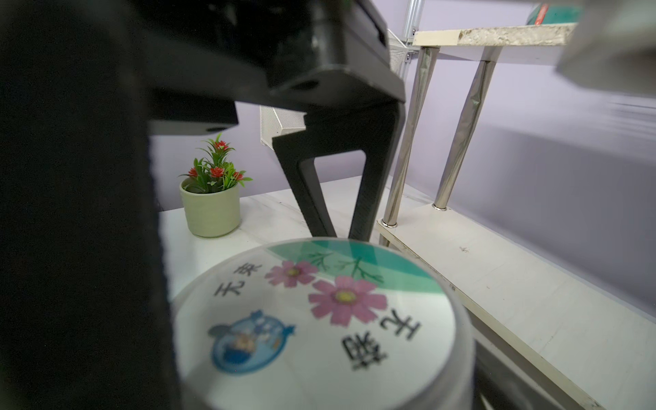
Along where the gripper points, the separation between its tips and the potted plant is 13.0 in.
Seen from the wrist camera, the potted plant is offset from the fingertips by 8.6 in to the left.
